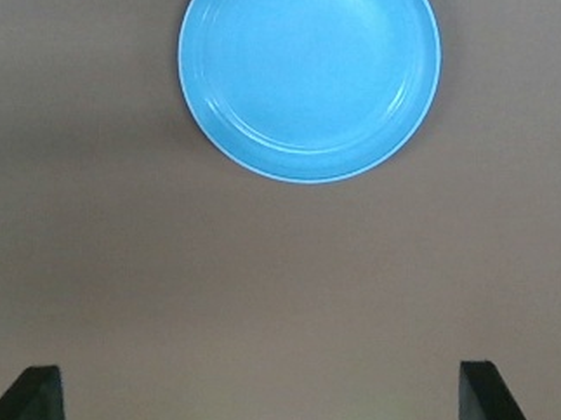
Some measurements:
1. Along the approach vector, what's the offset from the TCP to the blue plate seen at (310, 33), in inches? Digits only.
14.3
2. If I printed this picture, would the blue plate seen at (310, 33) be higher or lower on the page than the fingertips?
higher
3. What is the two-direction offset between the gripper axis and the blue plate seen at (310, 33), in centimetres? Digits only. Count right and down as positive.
1.6, -9.0
